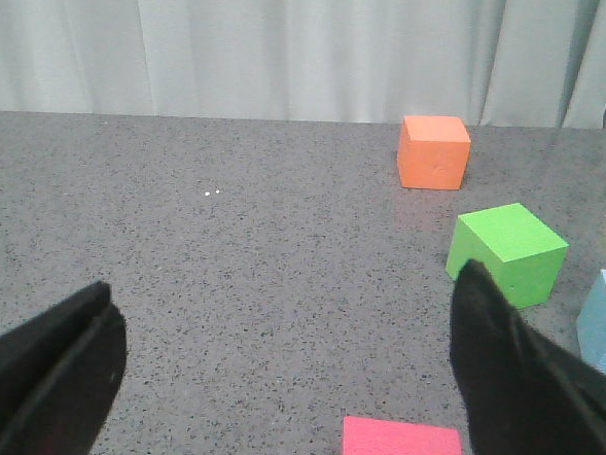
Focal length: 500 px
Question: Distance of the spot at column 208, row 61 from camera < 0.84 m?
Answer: yes

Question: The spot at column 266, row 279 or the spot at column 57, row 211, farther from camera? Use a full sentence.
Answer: For the spot at column 266, row 279 versus the spot at column 57, row 211, the deeper object is the spot at column 57, row 211.

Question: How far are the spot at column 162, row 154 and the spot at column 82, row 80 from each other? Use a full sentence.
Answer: The spot at column 162, row 154 and the spot at column 82, row 80 are 0.173 m apart.

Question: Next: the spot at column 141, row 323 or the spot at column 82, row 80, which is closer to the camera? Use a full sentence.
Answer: Of the spot at column 141, row 323 and the spot at column 82, row 80, nearest the camera position is the spot at column 141, row 323.

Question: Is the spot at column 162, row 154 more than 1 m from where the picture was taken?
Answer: no

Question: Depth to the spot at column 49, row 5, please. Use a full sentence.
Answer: The scene depth at the spot at column 49, row 5 is 0.613 m.

